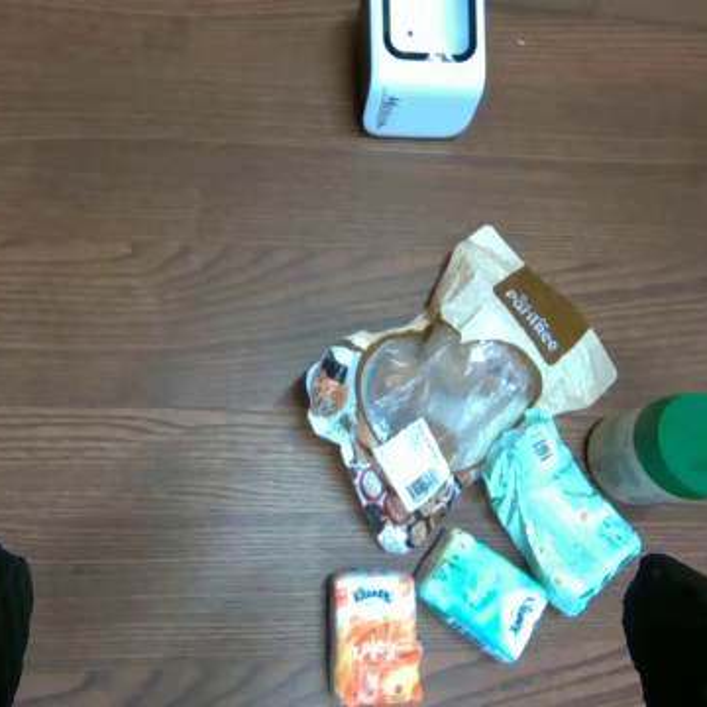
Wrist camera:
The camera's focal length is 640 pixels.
Is the green-lidded jar at (666,450) on the right-hand or left-hand side of the white barcode scanner at (423,42) in this picture? -> Right
From the camera's view, compared with the white barcode scanner at (423,42), is the teal packet at (576,541) right or left? -> Right
Does the teal packet at (576,541) come in wider than 2.9 cm? -> Yes
Vertically in the frame, which direction is the white barcode scanner at (423,42) from the green-lidded jar at (666,450): down or up? -> Up
